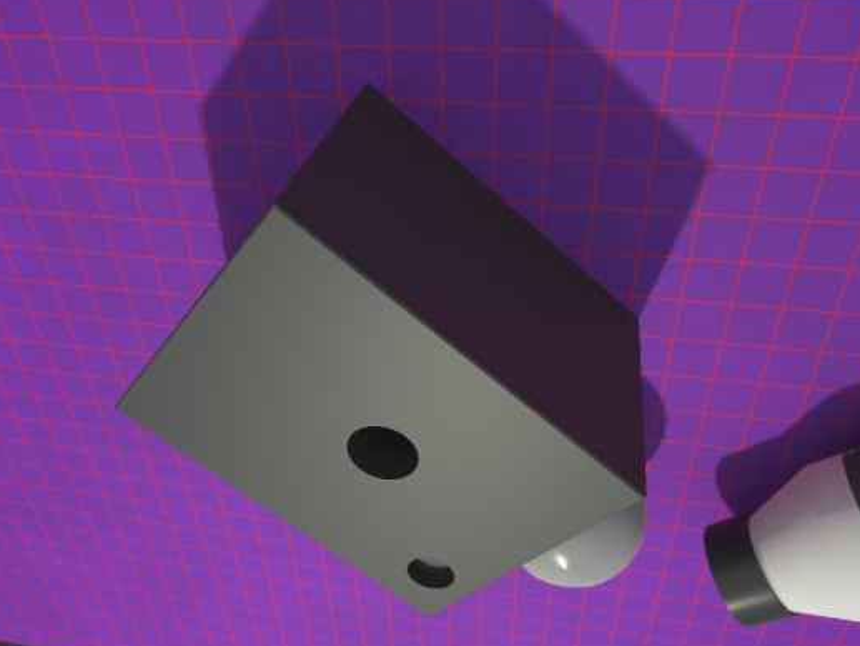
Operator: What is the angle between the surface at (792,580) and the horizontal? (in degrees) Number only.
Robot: 37
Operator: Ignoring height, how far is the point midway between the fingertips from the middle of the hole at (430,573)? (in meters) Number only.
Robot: 0.072
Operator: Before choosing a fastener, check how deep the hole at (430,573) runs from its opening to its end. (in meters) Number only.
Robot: 0.005
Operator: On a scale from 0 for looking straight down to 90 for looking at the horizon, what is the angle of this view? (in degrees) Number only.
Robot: 37
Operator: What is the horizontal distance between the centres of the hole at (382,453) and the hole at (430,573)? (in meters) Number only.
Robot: 0.040
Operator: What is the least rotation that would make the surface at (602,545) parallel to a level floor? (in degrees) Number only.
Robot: 34
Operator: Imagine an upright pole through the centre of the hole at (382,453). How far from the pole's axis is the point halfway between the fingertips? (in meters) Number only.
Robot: 0.036
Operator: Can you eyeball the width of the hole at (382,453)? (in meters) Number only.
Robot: 0.016
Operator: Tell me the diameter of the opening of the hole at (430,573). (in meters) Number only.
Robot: 0.012
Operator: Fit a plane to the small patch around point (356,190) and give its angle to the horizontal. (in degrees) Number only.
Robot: 90
